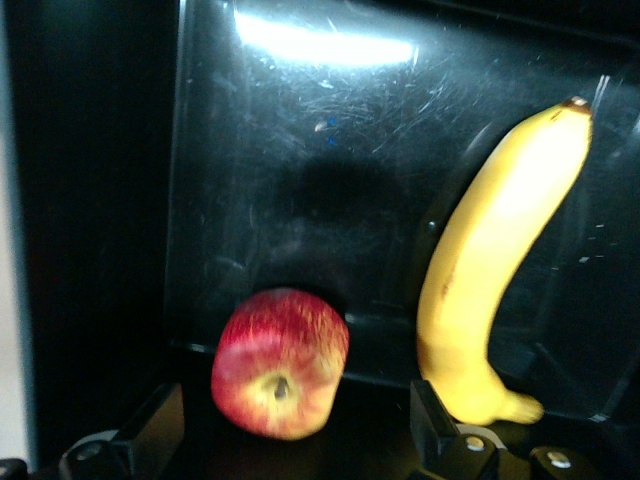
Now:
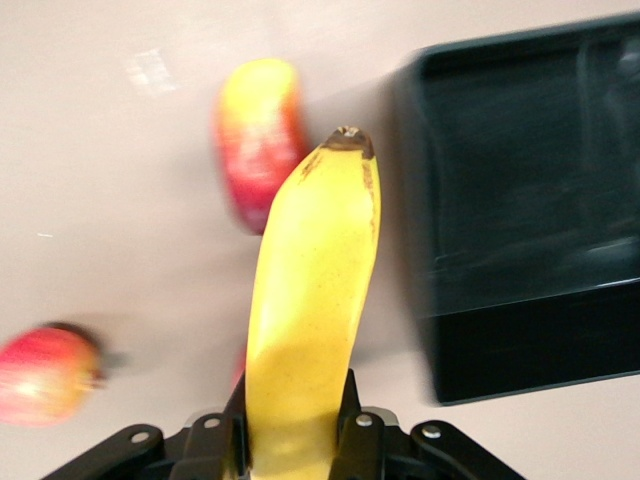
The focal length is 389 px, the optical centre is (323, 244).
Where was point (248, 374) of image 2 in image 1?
moved
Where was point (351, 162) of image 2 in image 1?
moved
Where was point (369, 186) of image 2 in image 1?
moved
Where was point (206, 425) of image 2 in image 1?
on the gripper
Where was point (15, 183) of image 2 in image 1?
out of view
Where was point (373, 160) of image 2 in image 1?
moved
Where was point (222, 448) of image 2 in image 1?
on the gripper
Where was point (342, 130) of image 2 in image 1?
moved
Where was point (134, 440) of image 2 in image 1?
on the gripper
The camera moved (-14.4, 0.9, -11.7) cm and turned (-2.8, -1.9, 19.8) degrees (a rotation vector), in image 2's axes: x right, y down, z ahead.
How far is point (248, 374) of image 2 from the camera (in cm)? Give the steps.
Same point in image 1: it moved, so can't triangulate
Depth by eye ≈ 13.1 cm
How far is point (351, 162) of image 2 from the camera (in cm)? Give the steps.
Same point in image 1: it moved, so can't triangulate
Depth by eye ≈ 12.6 cm
